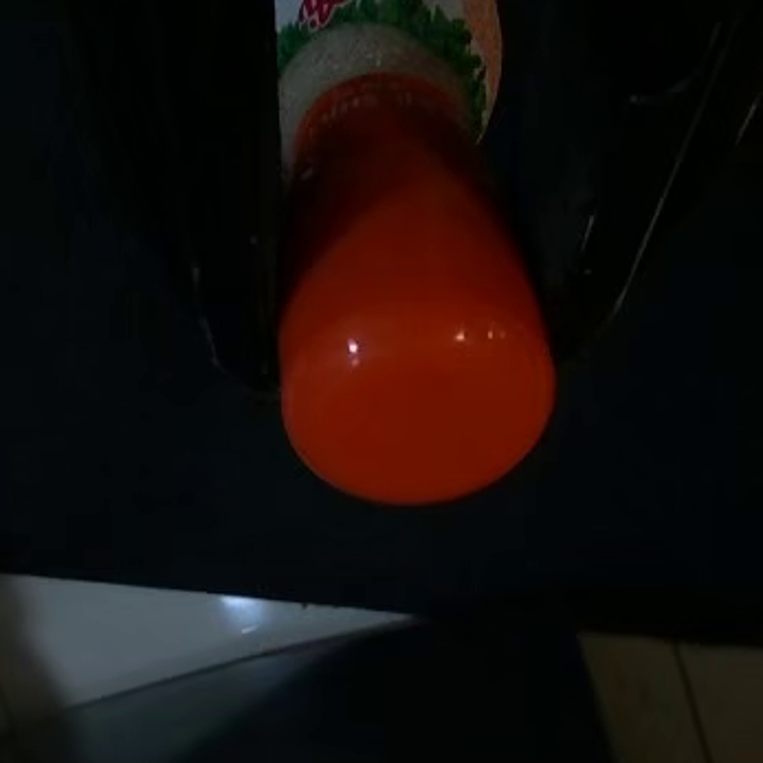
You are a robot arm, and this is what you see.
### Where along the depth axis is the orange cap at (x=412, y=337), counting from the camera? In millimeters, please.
71 mm

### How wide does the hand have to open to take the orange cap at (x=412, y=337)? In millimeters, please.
20 mm

